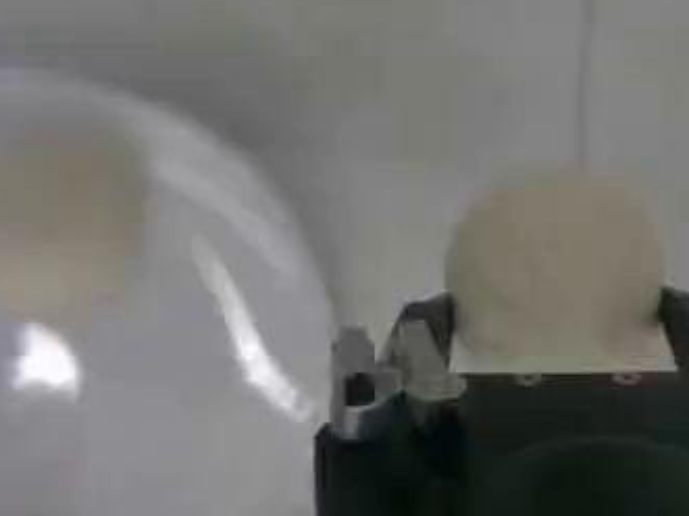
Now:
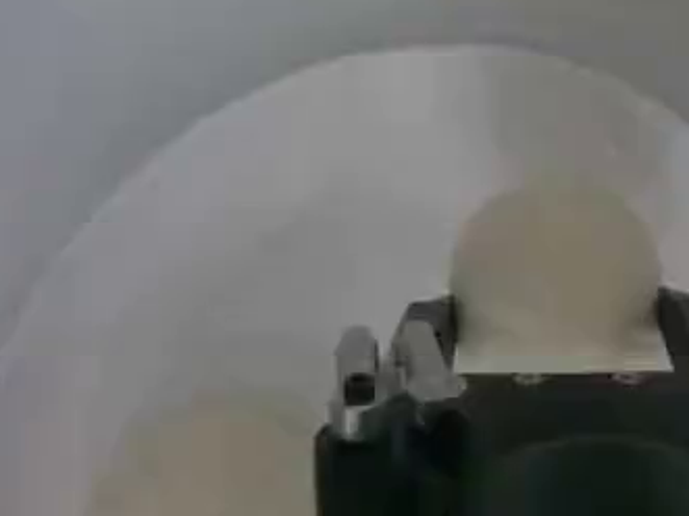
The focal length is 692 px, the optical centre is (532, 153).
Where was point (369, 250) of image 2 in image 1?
out of view
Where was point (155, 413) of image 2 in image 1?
out of view
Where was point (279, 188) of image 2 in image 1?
out of view
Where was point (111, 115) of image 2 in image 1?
out of view
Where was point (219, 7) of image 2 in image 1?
out of view
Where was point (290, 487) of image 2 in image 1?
out of view
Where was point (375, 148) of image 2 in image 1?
out of view
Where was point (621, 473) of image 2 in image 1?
on the gripper
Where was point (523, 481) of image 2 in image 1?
on the gripper
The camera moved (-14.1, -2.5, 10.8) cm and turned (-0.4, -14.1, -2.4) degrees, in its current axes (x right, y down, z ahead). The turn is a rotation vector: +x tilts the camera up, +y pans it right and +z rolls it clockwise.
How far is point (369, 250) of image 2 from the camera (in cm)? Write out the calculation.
In image 1: out of view, so can't triangulate
Depth by eye ~ 25.5 cm
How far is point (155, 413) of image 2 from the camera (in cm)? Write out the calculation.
In image 1: out of view, so can't triangulate
Depth by eye ~ 23.6 cm
